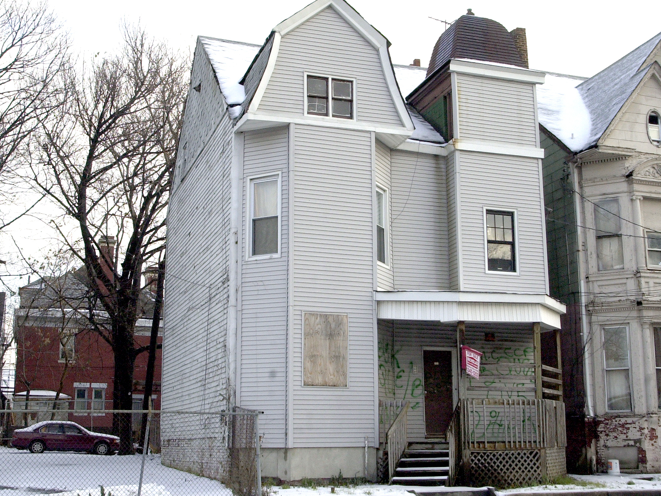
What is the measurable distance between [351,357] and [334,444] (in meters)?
1.67

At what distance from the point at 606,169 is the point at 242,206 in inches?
377

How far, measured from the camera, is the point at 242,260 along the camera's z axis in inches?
612

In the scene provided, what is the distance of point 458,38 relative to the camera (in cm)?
1890

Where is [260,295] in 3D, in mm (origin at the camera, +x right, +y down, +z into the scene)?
(-1362, 933, 15237)

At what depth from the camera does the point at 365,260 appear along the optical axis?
15.7 metres

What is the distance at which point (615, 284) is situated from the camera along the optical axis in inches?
743

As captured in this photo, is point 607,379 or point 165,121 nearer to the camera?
point 607,379

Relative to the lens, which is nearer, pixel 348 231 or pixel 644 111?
pixel 348 231

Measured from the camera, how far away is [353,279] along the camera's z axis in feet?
51.0

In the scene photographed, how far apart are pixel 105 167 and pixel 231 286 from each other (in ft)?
51.0

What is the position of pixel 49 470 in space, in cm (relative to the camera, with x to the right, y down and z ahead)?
(-641, 509, 1792)

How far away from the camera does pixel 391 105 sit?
16.8 m

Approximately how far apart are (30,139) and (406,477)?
18525 mm

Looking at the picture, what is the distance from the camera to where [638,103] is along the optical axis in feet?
65.6

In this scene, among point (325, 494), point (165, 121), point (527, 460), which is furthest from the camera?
point (165, 121)

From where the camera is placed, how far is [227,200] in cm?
1629

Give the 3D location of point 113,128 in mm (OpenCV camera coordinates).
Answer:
(-8172, -4502, 29472)

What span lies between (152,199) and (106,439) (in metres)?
9.30

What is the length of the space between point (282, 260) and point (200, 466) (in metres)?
5.37

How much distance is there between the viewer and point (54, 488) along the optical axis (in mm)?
14149

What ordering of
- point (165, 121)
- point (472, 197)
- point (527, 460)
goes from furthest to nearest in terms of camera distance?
1. point (165, 121)
2. point (472, 197)
3. point (527, 460)

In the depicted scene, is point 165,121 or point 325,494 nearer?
point 325,494
